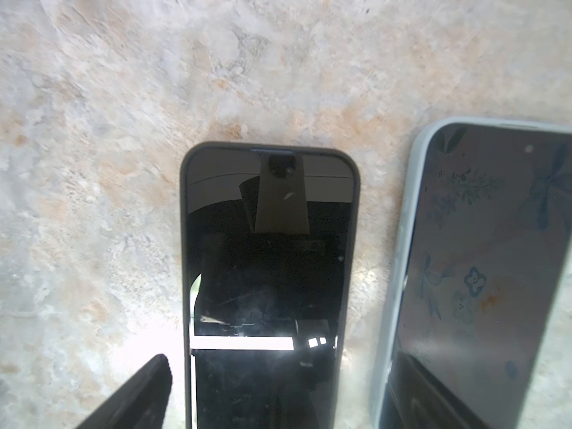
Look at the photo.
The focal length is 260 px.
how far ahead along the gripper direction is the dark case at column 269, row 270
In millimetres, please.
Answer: 31 millimetres
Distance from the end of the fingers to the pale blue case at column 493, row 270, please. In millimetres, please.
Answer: 100 millimetres
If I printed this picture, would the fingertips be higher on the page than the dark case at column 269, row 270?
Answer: Nope
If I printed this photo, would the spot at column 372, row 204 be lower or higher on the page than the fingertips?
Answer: Higher
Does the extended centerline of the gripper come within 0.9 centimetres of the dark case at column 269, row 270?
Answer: Nope
